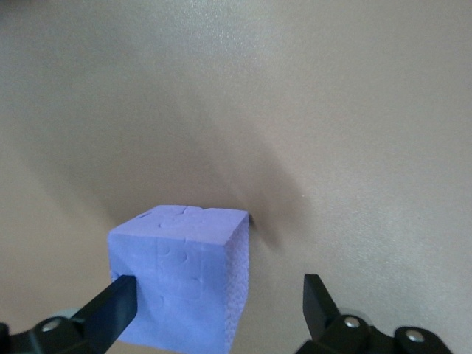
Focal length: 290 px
tool tip to the purple block located at x=181, y=280, distance please
Give it in cm. Round it. Say it as you would aloud.
Answer:
Four centimetres
